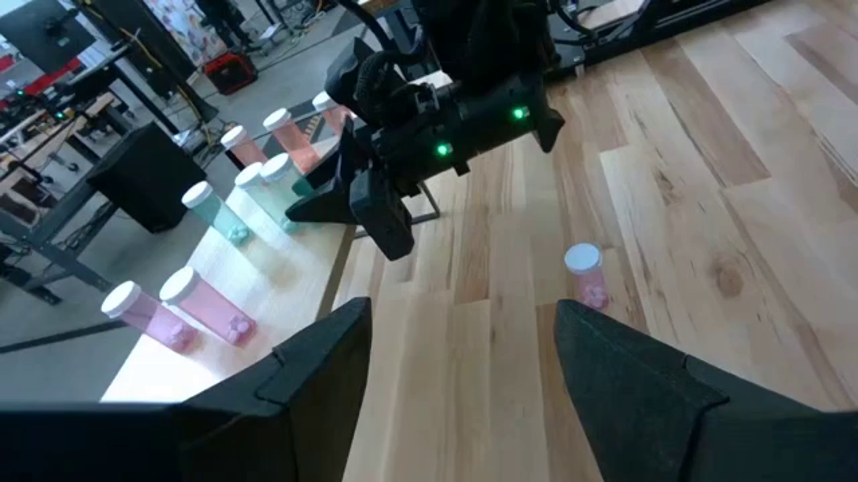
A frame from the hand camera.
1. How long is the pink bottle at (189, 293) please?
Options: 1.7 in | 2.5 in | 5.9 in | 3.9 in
2.5 in
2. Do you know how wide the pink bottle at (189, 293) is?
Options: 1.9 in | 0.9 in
0.9 in
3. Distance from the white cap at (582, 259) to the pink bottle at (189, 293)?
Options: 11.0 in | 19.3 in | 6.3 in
11.0 in
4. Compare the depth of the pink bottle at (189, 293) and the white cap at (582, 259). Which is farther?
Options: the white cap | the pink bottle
the white cap
